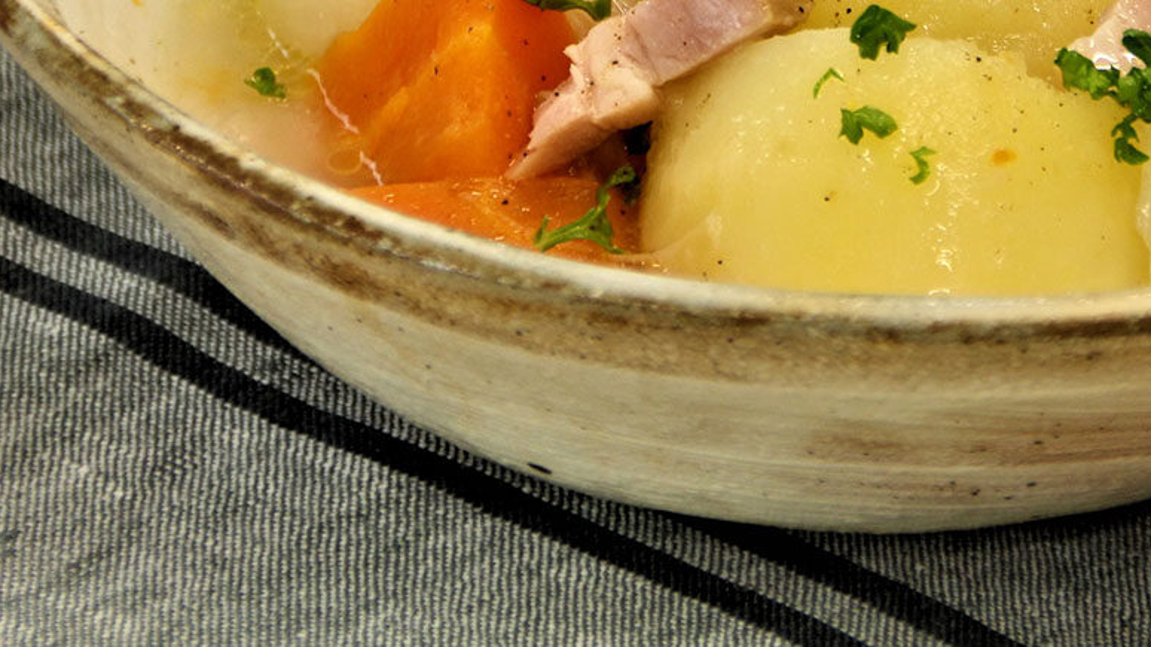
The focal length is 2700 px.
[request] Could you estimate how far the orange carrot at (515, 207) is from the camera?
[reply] 29.7 centimetres
